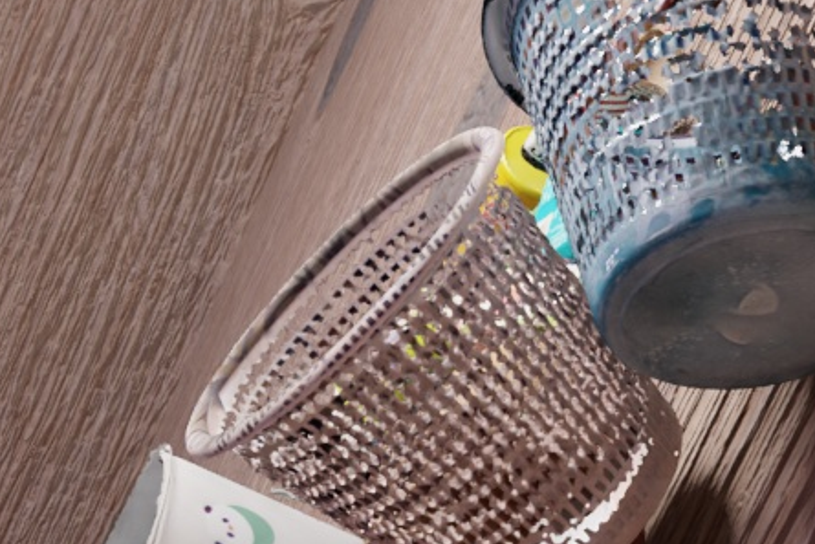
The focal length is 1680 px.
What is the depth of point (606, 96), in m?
1.178
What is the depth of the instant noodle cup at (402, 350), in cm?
137.7
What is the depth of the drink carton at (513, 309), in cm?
118.2
